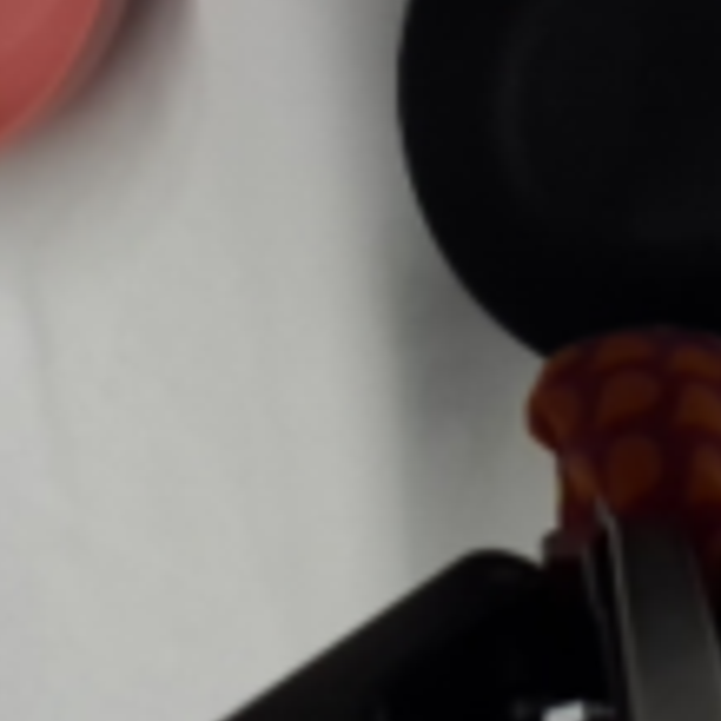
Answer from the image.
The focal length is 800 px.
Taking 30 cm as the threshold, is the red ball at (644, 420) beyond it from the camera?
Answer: no
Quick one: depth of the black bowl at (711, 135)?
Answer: 27.5 cm
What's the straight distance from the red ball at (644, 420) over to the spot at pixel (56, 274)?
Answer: 25.6 cm
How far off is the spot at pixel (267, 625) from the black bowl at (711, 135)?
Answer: 26.2 cm
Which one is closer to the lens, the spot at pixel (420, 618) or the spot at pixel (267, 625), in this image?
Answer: the spot at pixel (420, 618)
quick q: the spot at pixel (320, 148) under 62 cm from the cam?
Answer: yes
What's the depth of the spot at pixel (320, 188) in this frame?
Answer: 30.1 cm
